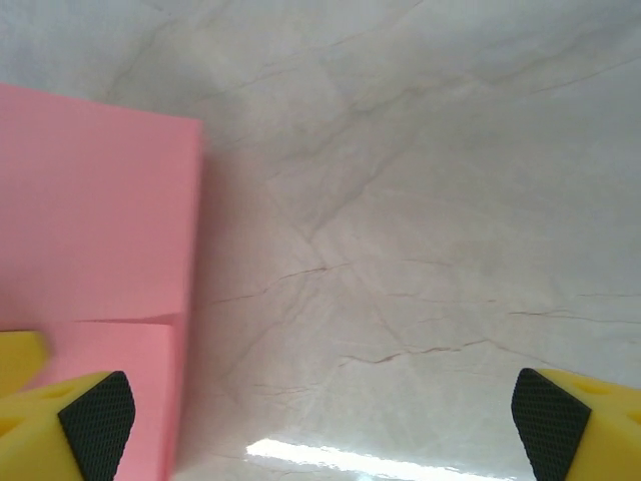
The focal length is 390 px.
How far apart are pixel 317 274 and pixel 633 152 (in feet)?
0.48

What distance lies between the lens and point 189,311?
232mm

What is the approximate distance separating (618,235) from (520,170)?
46 mm

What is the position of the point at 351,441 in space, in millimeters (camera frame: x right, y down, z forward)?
(18, 99, 194)

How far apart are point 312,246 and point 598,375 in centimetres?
13.7

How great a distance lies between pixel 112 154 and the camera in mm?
186

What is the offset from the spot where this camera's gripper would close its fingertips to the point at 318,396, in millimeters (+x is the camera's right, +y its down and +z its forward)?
(0, 44, 109)

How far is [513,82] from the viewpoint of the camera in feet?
0.58

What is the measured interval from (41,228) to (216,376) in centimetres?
11.6

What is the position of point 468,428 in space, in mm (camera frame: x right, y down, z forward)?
(69, 84, 176)

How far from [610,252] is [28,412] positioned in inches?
7.74

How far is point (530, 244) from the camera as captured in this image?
171mm

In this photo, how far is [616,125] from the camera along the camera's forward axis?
16.1cm

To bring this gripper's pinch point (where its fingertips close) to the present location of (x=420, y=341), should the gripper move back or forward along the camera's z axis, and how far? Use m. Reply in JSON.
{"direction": "forward", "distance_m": 0.092}

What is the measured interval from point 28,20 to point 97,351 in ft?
0.90

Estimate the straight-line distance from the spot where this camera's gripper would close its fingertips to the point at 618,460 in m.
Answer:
0.06

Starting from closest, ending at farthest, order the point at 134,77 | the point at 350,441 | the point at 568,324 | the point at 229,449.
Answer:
the point at 568,324, the point at 350,441, the point at 229,449, the point at 134,77

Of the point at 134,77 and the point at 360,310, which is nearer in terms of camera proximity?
the point at 360,310

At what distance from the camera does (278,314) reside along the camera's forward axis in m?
0.21

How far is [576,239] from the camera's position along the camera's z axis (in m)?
0.17

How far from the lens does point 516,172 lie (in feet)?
0.57

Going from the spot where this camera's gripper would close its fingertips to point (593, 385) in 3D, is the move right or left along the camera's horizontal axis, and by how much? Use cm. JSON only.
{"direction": "right", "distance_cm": 5.4}

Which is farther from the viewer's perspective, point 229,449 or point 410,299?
point 229,449

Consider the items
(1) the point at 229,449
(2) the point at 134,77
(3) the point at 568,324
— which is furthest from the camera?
(2) the point at 134,77

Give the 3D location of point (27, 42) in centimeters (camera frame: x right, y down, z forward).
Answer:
(-21.7, -15.0, 29.4)

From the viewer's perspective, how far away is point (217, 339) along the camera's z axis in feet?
0.73

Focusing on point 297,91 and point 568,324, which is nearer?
point 568,324
